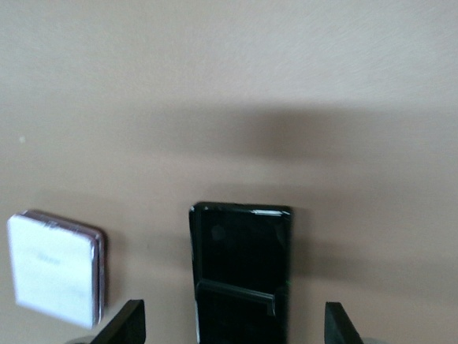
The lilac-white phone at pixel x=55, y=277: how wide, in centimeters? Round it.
about 8 centimeters
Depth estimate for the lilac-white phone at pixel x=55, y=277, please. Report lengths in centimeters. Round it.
about 24 centimeters
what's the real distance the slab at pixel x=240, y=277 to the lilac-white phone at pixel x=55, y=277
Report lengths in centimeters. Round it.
about 15 centimeters
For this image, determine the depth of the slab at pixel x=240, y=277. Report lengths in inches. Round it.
about 8 inches
